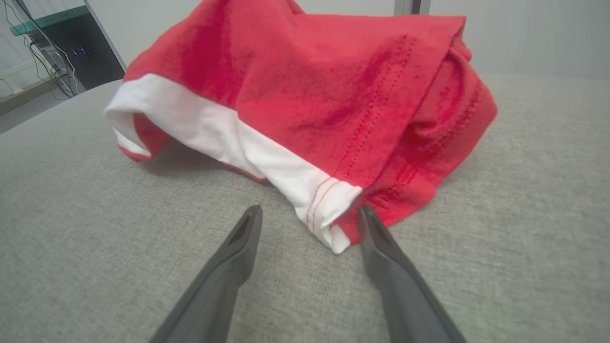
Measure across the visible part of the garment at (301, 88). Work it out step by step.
True size: about 15.4 cm
Edge pixels: (170, 28), (459, 162)
Size in the image = sqrt((459 - 170)^2 + (162 - 28)^2) = 319 px
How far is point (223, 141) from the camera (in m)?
0.13
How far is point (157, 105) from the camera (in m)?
0.11
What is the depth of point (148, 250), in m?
0.11
